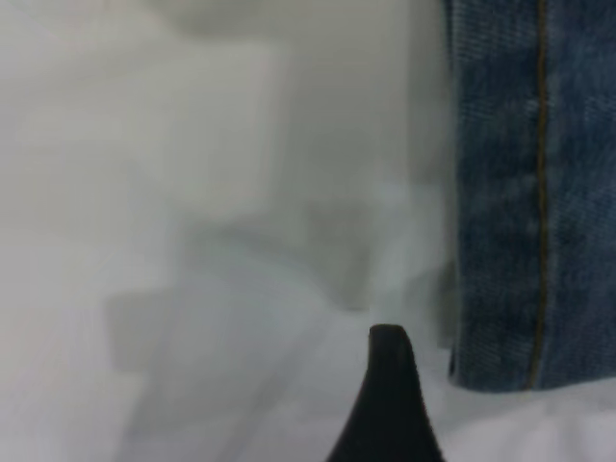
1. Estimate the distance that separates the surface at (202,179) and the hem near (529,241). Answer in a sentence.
The surface at (202,179) and the hem near (529,241) are 6.9 cm apart.
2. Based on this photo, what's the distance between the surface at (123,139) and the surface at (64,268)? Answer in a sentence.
distance from the surface at (123,139) to the surface at (64,268) is roughly 3.3 cm
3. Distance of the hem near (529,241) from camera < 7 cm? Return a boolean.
false
